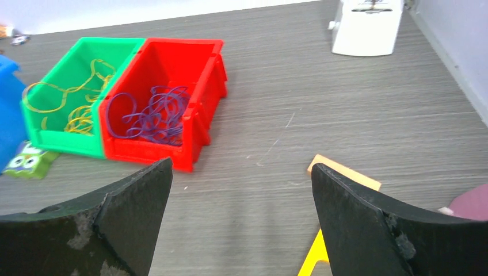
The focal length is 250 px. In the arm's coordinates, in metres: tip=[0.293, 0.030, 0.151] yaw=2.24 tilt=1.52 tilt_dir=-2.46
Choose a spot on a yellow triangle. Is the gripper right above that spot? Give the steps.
Yellow triangle: at (317, 255)
Spot straight below the gripper: (261, 234)
Error right in the image ≈ 0.053 m
Error up in the image ≈ -0.024 m
Image right, in the arm's axes = (cos(yaw), sin(yaw)) = (cos(2.24), sin(2.24)) = (-0.620, 0.784)
Image up, in the arm's axes = (-sin(yaw), cos(yaw)) = (-0.784, -0.620)
Move = error right × image right + error up × image up = 0.053 × (-0.620, 0.784) + (-0.024) × (-0.784, -0.620) = (-0.014, 0.056) m
Target = tip + move = (0.293, 0.030) + (-0.014, 0.056) = (0.279, 0.086) m
Length of the move = √((-0.014)² + 0.056²) = 0.058 m
Lined up (within 0.02 m)? 0.058 ≥ 0.02, so no
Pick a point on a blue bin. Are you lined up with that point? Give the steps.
Blue bin: at (12, 125)
Spot straight below the gripper: (261, 234)
Error right in the image ≈ -0.339 m
Error up in the image ≈ 0.143 m
Image right, in the arm's axes = (cos(yaw), sin(yaw)) = (cos(2.24), sin(2.24)) = (-0.620, 0.784)
Image up, in the arm's axes = (-sin(yaw), cos(yaw)) = (-0.784, -0.620)
Move = error right × image right + error up × image up = -0.339 × (-0.620, 0.784) + 0.143 × (-0.784, -0.620) = (0.098, -0.354) m
Target = tip + move = (0.293, 0.030) + (0.098, -0.354) = (0.391, -0.324) m
Length of the move = √(0.098² + (-0.354)²) = 0.367 m
Lined up (within 0.02 m)? 0.367 ≥ 0.02, so no
